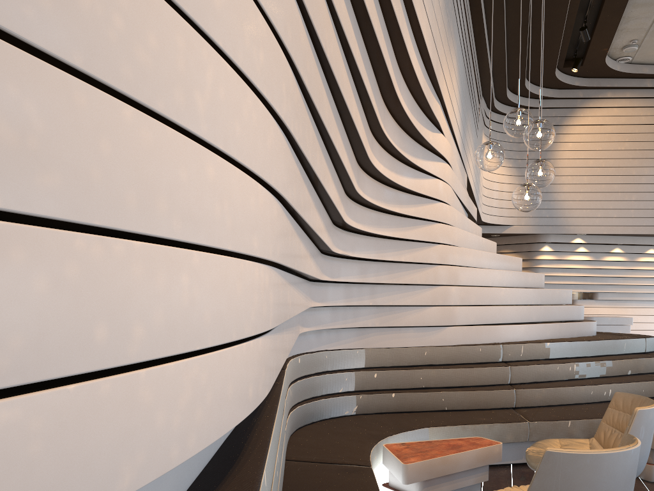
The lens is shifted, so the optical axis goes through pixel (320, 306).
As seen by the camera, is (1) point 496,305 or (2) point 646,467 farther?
(1) point 496,305

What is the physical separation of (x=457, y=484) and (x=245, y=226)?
292 cm

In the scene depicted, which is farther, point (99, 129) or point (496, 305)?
point (496, 305)

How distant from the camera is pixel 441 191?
4.82 m

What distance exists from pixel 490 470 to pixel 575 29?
29.3ft

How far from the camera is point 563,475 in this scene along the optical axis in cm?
223

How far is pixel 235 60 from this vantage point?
108cm

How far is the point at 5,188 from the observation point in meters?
0.57

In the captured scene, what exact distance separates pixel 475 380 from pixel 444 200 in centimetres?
159

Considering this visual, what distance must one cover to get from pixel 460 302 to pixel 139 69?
4.59m

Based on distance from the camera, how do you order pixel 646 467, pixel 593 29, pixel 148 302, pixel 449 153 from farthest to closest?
1. pixel 593 29
2. pixel 449 153
3. pixel 646 467
4. pixel 148 302

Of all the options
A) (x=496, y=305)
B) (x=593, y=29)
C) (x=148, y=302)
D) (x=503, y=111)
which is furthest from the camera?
(x=503, y=111)

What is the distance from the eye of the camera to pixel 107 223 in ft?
2.34

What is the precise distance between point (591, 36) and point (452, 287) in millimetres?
7898

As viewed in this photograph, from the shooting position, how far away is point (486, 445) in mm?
3744

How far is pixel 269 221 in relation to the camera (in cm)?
140

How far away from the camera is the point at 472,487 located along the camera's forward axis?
12.2 ft

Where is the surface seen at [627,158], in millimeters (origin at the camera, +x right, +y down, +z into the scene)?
(6596, -3182, 12097)

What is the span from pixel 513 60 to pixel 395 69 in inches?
325

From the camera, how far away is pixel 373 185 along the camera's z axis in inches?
153

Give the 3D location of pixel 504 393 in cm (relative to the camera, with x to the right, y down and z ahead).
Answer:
(159, 75, 486)

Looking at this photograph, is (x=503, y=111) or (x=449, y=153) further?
(x=503, y=111)

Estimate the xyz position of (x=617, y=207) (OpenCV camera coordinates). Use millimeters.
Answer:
(6401, -2133, 12143)
